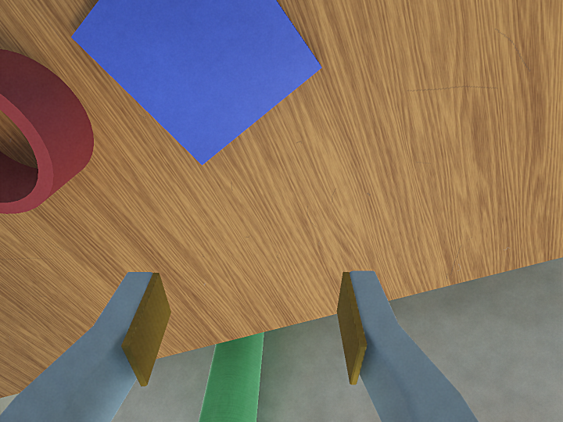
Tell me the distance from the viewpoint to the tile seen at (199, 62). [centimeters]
19.6 cm

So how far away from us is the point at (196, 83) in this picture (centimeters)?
20.3 cm

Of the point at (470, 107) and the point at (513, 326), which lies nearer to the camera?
the point at (470, 107)

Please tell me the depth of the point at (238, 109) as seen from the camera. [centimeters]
21.1 cm

